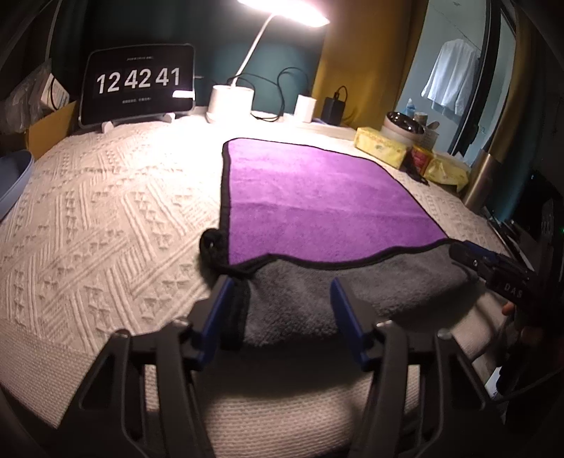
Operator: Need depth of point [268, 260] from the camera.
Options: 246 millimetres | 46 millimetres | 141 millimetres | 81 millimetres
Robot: 141 millimetres
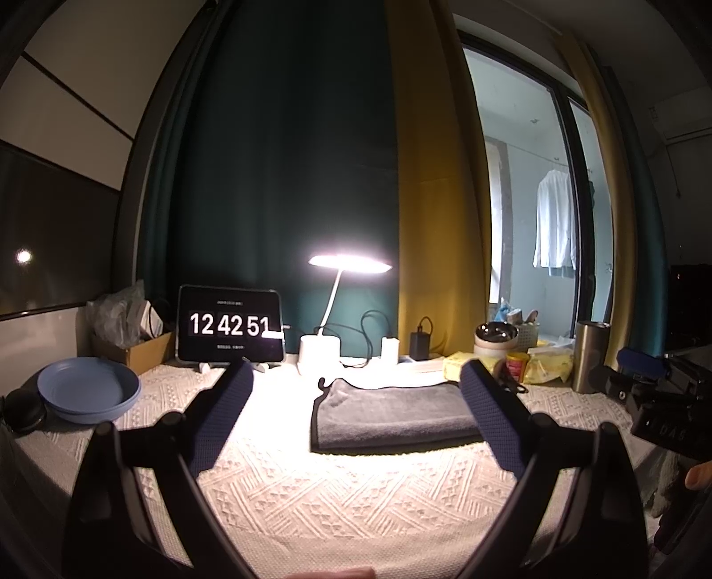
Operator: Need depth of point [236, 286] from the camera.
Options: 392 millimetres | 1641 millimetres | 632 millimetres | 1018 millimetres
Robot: 632 millimetres
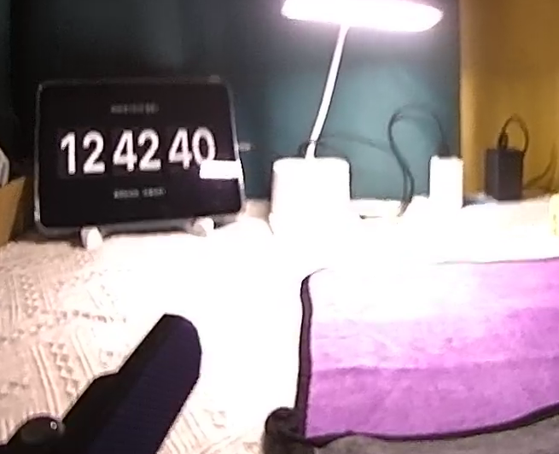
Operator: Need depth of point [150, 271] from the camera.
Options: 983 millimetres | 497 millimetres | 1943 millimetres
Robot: 497 millimetres
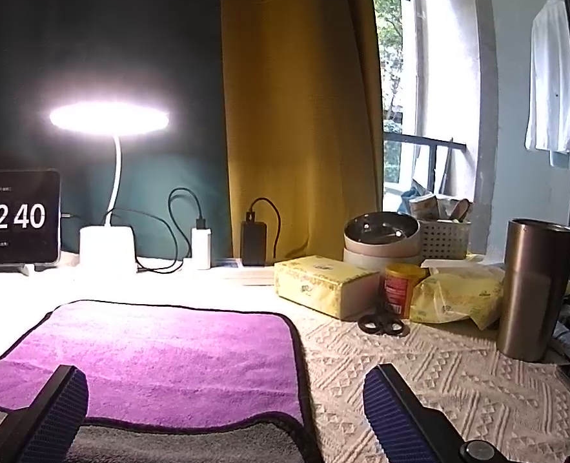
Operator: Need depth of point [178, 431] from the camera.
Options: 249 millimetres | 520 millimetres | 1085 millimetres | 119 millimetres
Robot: 249 millimetres
